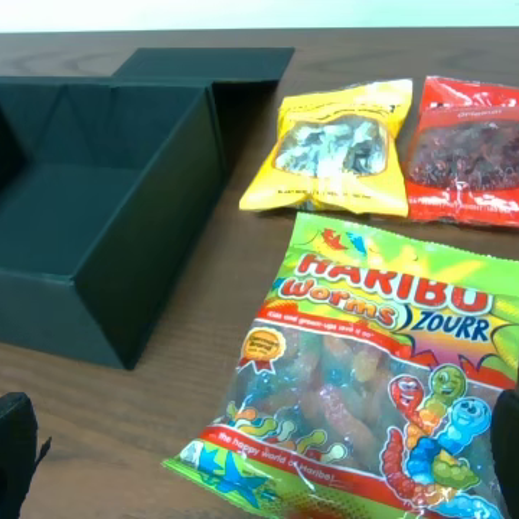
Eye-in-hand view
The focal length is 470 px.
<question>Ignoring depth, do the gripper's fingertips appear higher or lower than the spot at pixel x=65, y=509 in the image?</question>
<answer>Higher</answer>
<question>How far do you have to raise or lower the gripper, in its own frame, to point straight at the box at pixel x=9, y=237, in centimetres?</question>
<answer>Down 6.3 centimetres</answer>
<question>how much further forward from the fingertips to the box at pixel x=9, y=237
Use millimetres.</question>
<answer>258 millimetres</answer>
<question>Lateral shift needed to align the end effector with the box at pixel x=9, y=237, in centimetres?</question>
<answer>Left 19.1 centimetres</answer>
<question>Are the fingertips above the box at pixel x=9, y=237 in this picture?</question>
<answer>No</answer>
